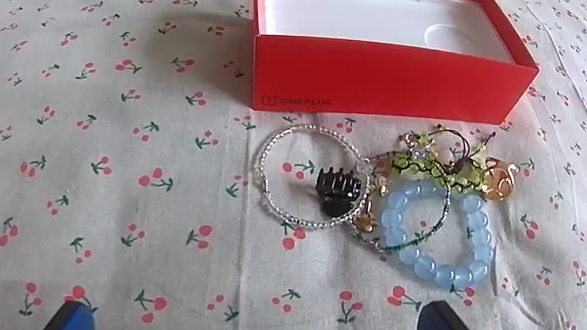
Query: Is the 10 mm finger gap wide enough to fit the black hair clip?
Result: No.
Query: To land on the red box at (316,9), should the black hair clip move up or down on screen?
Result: Up.
